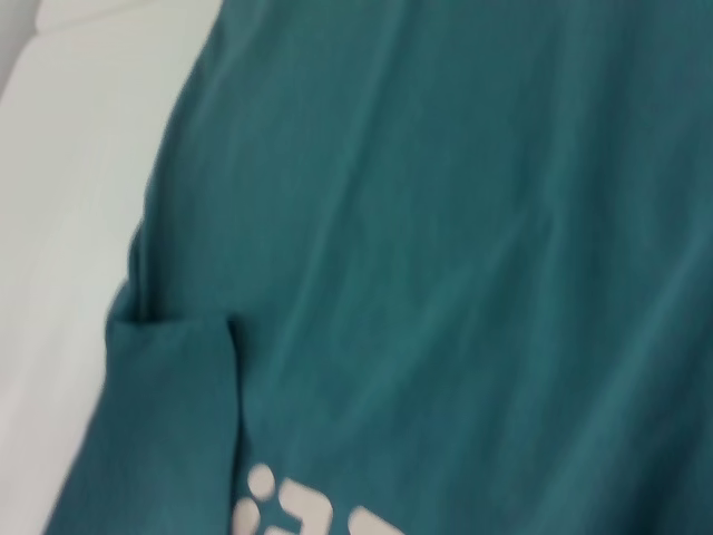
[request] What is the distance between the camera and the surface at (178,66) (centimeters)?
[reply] Around 49.2 cm.
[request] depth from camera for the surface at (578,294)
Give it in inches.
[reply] 9.8 in from the camera.
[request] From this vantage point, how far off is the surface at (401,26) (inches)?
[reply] I'd say 14.0 in.
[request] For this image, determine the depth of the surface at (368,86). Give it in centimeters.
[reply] 35.7 cm.
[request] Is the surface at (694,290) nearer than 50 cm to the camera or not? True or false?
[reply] true
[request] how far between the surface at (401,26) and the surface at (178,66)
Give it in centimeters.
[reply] Approximately 20.6 cm.
